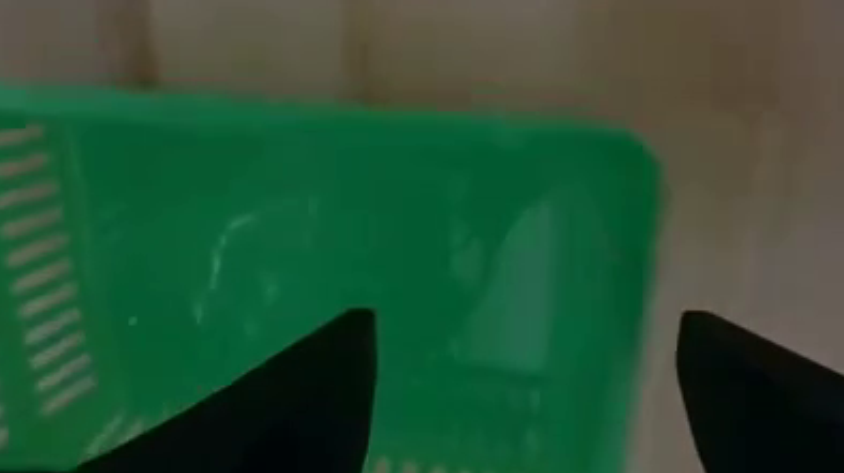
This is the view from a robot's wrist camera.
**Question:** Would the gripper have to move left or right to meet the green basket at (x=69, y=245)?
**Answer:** Left!

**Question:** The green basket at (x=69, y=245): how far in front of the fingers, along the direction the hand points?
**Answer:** 65 mm along the approach axis.

